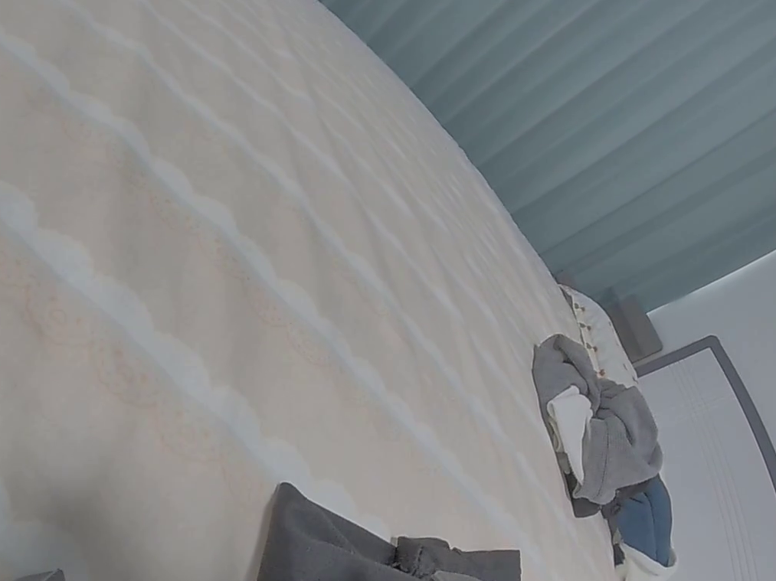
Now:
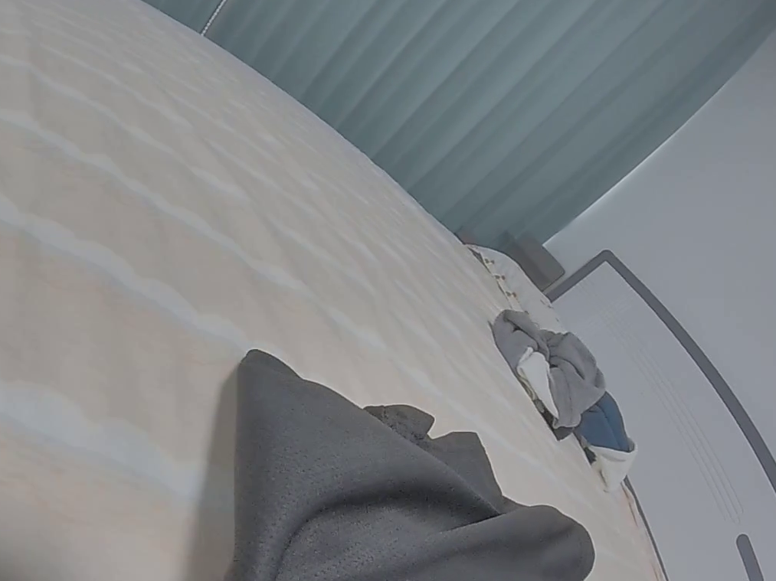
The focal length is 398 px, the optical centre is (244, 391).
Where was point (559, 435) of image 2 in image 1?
[579, 509]
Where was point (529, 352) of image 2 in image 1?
[572, 391]
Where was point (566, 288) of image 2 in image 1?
[659, 366]
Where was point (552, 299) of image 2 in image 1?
[640, 372]
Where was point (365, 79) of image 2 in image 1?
[486, 80]
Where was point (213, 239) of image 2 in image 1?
[23, 59]
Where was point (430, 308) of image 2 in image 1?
[418, 266]
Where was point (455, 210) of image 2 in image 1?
[559, 248]
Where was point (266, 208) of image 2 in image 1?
[171, 69]
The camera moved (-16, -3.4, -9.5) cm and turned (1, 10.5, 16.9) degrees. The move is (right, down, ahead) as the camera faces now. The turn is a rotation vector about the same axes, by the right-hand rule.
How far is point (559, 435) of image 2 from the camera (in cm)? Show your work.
Same point in image 1: (579, 509)
Lens distortion: too large to triangulate
Estimated depth ~ 54.4 cm
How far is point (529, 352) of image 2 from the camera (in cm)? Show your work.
Same point in image 1: (572, 391)
Lens distortion: too large to triangulate
Estimated depth ~ 56.3 cm
